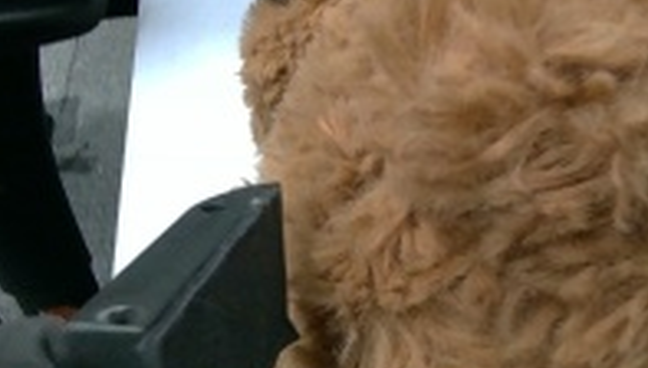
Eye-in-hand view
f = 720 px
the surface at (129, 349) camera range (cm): 7.0
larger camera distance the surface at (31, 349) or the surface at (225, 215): surface at (31, 349)
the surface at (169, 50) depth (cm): 40.5
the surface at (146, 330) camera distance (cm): 7.0
